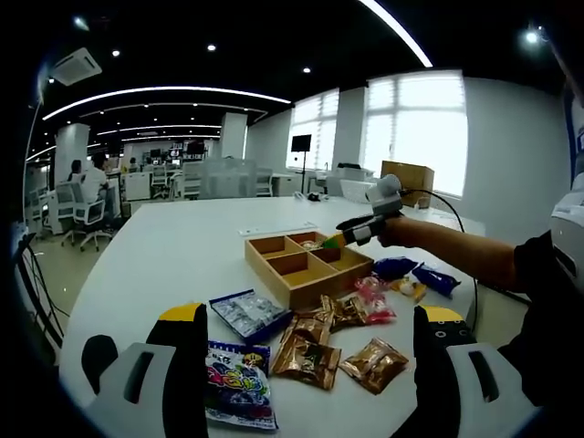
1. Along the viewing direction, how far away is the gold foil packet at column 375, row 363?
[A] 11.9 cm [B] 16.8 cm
[B]
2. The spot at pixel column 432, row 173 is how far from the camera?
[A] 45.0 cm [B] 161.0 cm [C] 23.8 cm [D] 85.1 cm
[B]
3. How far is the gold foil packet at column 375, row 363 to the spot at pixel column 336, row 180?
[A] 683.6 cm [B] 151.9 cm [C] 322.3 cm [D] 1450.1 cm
[B]
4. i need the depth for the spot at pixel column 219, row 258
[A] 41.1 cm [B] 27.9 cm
[A]
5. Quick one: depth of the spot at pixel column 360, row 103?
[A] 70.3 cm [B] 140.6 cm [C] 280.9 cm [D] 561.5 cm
[C]
